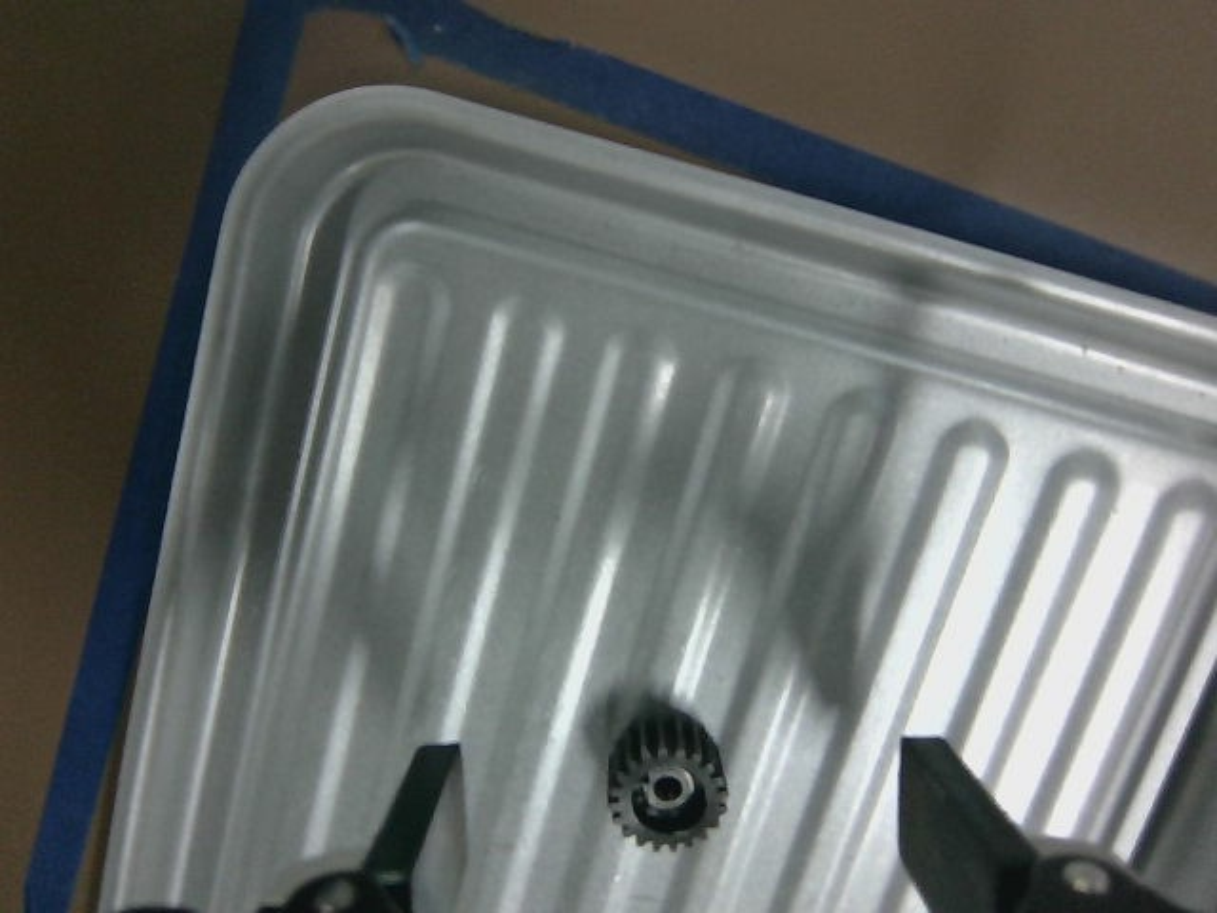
**Question:** Depth reading at the small gear?
**Answer:** 0.155 m

**Question:** What does the small gear measure across?
**Answer:** 0.021 m

